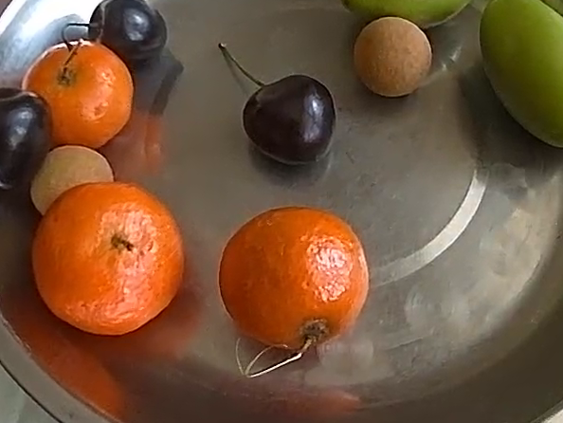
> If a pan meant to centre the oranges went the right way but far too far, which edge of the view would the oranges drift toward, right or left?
right
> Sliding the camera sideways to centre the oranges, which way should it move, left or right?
left
